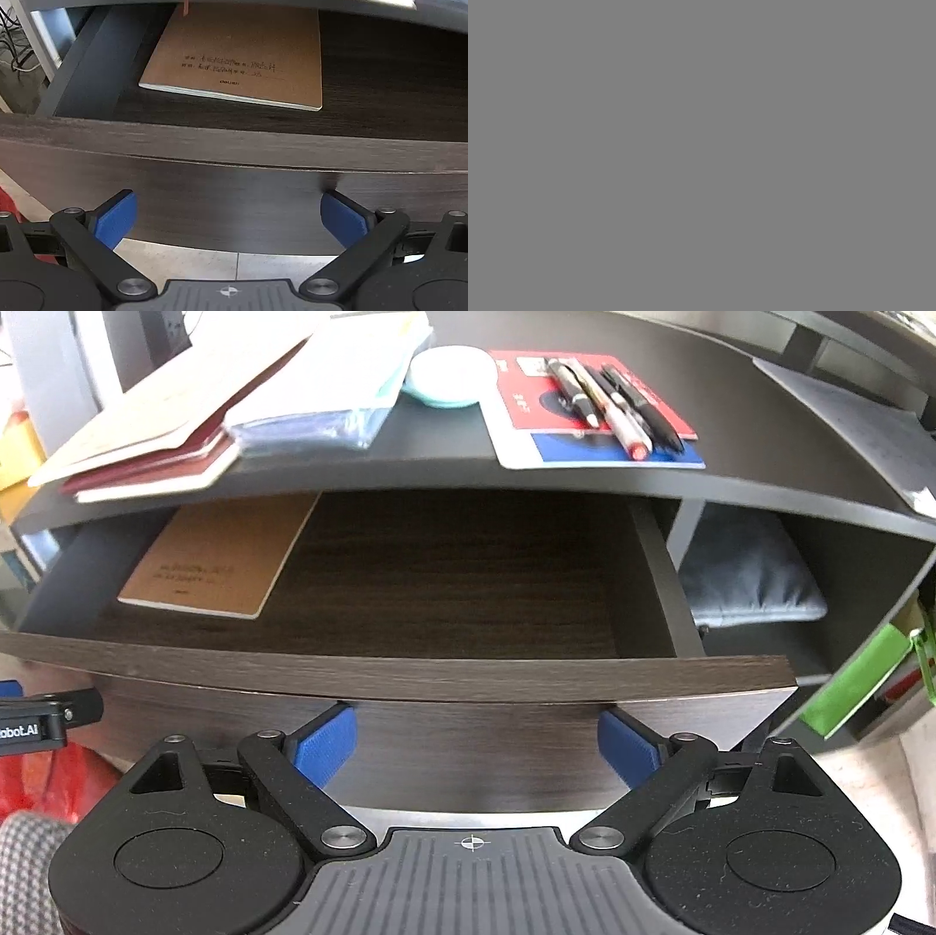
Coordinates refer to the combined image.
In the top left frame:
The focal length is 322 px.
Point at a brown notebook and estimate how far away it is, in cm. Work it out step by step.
Position in the image: (240, 55)
Opposite edges: (157, 41), (320, 61)
Apparent span = √((320 − 157)² + (61 − 41)²) = 164 px
Real span ≈ 17.8 cm
Distance from the camera = focal length × real span ÷ apparent span = 322 × 17.8 ÷ 164 = 34.9 cm
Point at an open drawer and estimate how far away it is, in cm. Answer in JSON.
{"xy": [270, 154], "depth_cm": 12.9}
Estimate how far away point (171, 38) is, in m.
0.348
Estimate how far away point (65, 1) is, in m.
0.207
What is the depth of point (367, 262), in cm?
6.7
